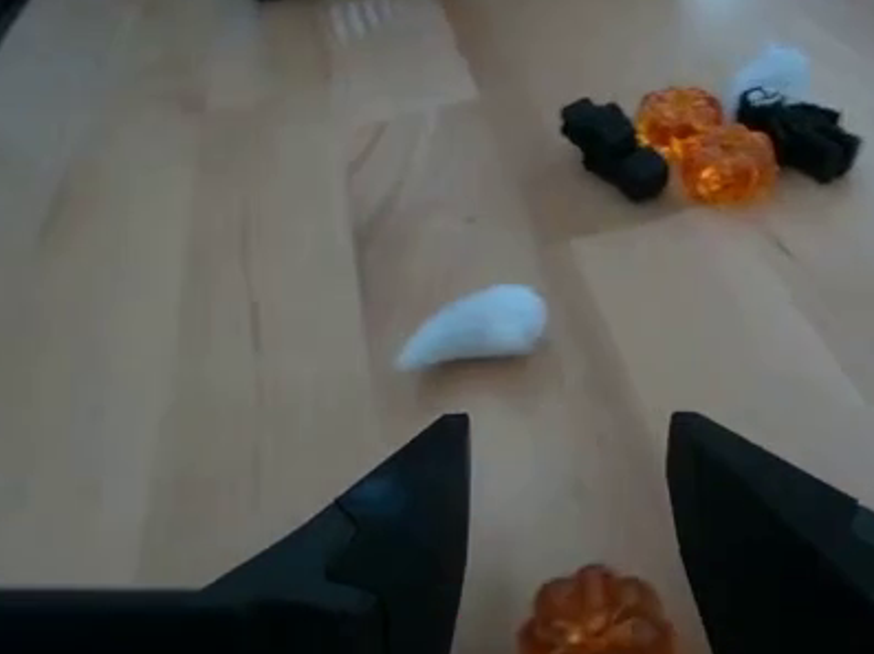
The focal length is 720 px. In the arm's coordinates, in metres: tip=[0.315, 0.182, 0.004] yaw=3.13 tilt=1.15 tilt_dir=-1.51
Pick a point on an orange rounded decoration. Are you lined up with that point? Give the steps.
Orange rounded decoration: at (597, 633)
Spot straight below the gripper: (581, 518)
Offset right in the picture: about 0.000 m
Offset up in the picture: about -0.026 m
Picture right, in the arm's axes = (cos(yaw), sin(yaw)) = (cos(3.13), sin(3.13)) = (-1.000, 0.012)
Picture up, in the arm's axes = (-sin(yaw), cos(yaw)) = (-0.012, -1.000)
Move = offset right * picture right + offset up * picture up = 0.000 * (-1.000, 0.012) + (-0.026) * (-0.012, -1.000) = (0.000, 0.026) m
New position = tip + move = (0.315, 0.182) + (0.000, 0.026) = (0.315, 0.208) m
Distance to move = sqrt(0.000^2 + 0.026^2) = 0.026 m
Lined up (within 0.02 m)? 0.026 >= 0.02, so no
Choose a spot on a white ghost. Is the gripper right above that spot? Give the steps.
White ghost: at (489, 324)
Spot straight below the gripper: (581, 518)
Offset right in the picture: about -0.015 m
Offset up in the picture: about 0.040 m
Picture right, in the arm's axes = (cos(yaw), sin(yaw)) = (cos(3.13), sin(3.13)) = (-1.000, 0.012)
Picture up, in the arm's axes = (-sin(yaw), cos(yaw)) = (-0.012, -1.000)
Move = offset right * picture right + offset up * picture up = -0.015 * (-1.000, 0.012) + 0.040 * (-0.012, -1.000) = (0.015, -0.040) m
New position = tip + move = (0.315, 0.182) + (0.015, -0.040) = (0.330, 0.142) m
Distance to move = sqrt(0.015^2 + (-0.040)^2) = 0.043 m
Lined up (within 0.02 m)? 0.043 >= 0.02, so no
